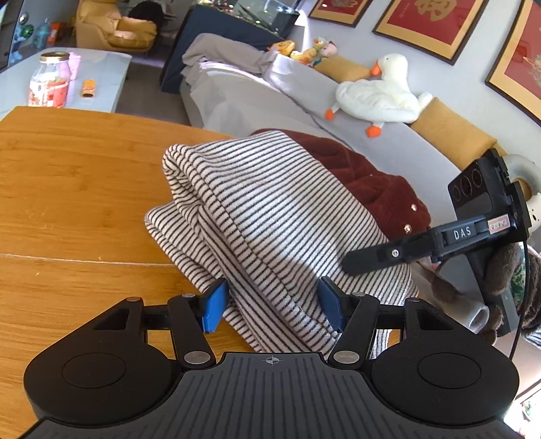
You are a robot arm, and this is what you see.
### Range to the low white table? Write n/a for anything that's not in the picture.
Depth: 63cm.

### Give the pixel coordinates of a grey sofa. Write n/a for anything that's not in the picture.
(256, 98)

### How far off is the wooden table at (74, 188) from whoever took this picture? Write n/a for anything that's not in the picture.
Depth: 17cm.

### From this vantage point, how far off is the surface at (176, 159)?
The depth is 14cm.

